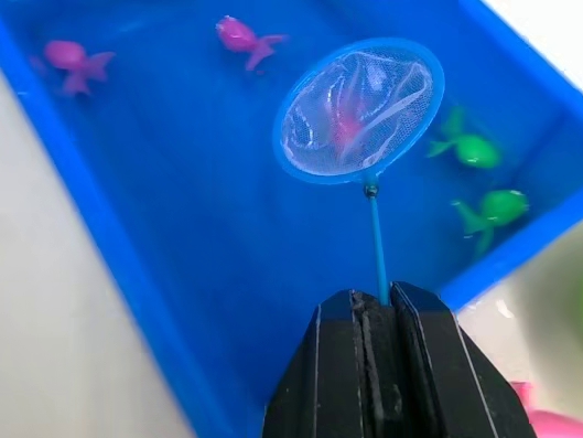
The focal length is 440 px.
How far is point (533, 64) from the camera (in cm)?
18.6
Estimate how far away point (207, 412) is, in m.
0.129
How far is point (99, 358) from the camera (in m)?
0.199
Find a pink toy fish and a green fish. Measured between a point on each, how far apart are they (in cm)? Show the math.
Pink toy fish: pixel (67, 55), depth: about 23.6 cm
Green fish: pixel (503, 206), depth: about 21.6 cm
Offset across the image: about 24.8 cm
Depth offset = 23.6 - 21.6 = 2.0 cm
Distance = sqrt(offset across the image^2 + depth offset^2) = sqrt(24.8^2 + 2.0^2) = 24.9 cm
